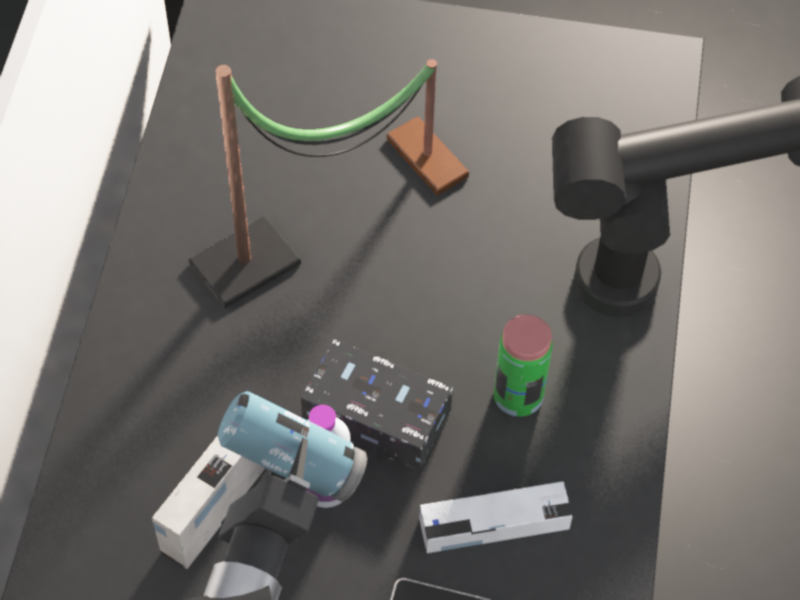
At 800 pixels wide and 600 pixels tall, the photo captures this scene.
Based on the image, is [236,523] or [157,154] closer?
[236,523]

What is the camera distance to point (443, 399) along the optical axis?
2.081 meters

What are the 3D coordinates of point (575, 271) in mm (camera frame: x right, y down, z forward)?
(227, -37, 2224)

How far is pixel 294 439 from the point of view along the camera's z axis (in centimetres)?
180.8

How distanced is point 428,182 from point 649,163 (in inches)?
14.98

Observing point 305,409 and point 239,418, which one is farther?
point 305,409

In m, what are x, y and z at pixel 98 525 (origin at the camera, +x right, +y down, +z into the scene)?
(-0.360, 0.269, 2.053)

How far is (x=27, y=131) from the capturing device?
202.9 cm

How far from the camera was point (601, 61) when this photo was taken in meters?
2.442

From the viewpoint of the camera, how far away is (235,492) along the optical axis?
80.37 inches

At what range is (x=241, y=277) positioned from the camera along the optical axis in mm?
2223

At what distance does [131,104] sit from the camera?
8.221 feet

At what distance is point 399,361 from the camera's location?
217.8cm

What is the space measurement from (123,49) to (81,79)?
202mm

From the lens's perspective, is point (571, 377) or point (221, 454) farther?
point (571, 377)

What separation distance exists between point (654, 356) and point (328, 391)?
0.424 metres

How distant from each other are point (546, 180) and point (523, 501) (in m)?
0.500
